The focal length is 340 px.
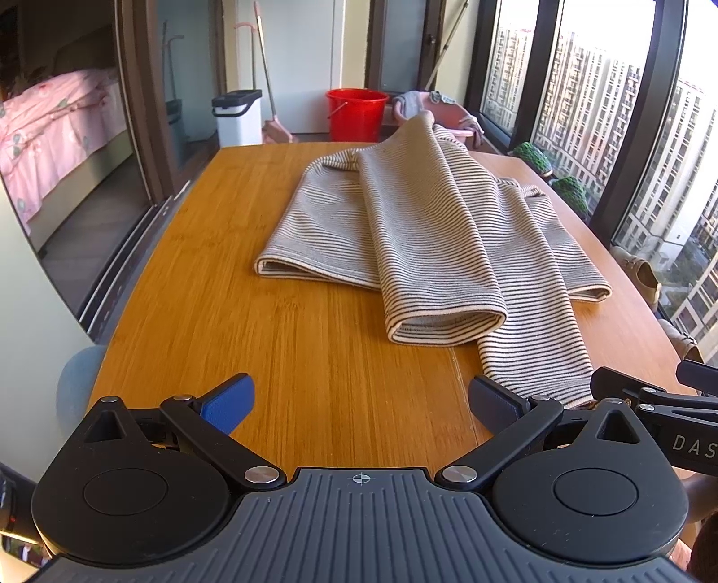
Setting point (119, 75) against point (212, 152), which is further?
point (212, 152)

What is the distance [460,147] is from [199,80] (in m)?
1.865

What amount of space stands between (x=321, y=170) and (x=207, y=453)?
0.366 meters

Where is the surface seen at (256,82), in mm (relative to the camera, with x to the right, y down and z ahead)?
(-585, -1228, 1565)

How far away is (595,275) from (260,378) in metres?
0.287

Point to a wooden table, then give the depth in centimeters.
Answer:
[287, 341], 21.7 centimeters

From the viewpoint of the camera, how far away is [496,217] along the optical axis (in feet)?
0.957

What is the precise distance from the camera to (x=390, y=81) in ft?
5.724

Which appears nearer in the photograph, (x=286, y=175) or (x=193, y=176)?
(x=286, y=175)

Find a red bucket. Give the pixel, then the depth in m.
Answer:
(356, 114), 1.567 m

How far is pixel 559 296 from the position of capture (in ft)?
0.745

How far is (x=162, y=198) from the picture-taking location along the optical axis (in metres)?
1.215

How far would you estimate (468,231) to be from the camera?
248mm

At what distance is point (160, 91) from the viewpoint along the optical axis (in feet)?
3.074

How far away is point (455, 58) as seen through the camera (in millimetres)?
1577

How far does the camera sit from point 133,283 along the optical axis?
0.941 meters

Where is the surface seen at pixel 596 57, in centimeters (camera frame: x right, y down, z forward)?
(84.0, -84.7, 71.3)

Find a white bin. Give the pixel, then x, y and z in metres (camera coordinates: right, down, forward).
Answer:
(238, 119), at (-0.553, -0.818, 1.314)

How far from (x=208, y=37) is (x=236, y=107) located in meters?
0.648
